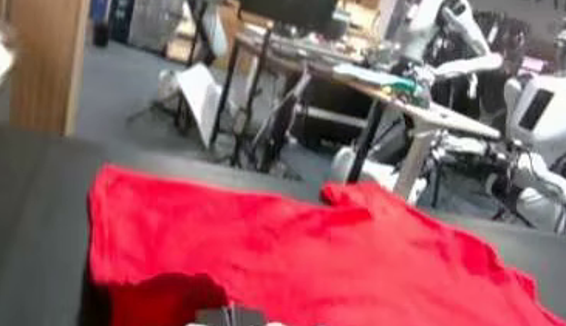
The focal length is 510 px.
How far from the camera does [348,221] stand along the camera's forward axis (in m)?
0.63

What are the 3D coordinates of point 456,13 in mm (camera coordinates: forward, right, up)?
(2847, 888, 773)

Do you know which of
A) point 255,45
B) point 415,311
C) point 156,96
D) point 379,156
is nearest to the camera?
point 415,311

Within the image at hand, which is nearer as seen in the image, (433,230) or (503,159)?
(433,230)

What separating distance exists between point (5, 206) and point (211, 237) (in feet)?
0.63

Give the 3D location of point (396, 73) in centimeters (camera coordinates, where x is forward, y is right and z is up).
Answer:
(304.6, 63.0, 50.3)

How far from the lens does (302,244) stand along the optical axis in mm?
539

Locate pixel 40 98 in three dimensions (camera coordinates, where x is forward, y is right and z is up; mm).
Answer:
(1075, -536, 146)

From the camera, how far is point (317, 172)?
357.6cm

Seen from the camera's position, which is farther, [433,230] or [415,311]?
[433,230]

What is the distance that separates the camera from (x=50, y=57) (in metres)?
1.05

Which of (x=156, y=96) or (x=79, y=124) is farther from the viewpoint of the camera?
(x=156, y=96)

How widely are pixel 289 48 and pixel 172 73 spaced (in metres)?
1.48

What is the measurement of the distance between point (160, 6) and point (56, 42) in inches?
205.42

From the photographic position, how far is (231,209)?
0.56m

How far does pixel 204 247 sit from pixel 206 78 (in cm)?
317.9

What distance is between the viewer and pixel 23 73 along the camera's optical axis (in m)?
1.12

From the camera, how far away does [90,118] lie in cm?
320.5

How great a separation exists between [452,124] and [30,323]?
1.67 metres

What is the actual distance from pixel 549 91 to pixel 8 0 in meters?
1.91

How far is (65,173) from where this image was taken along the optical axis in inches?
20.68

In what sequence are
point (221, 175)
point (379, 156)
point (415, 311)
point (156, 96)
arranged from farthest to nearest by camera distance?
point (156, 96), point (379, 156), point (221, 175), point (415, 311)

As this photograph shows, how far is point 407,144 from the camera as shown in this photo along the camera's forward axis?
3267 millimetres
